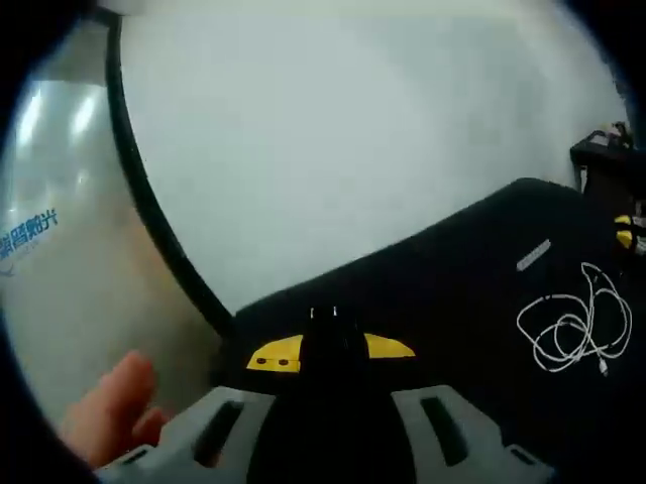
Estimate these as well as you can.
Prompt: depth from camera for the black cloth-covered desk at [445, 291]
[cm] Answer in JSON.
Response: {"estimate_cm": 35.1}

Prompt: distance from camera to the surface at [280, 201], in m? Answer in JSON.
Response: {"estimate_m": 0.534}

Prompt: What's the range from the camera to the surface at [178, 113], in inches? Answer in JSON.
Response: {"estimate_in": 15.9}

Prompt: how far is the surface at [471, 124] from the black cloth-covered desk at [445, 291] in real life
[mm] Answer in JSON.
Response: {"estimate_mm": 526}

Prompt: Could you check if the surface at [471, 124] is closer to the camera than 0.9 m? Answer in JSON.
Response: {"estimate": true}

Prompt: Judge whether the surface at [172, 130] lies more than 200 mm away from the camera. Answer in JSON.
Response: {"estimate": true}

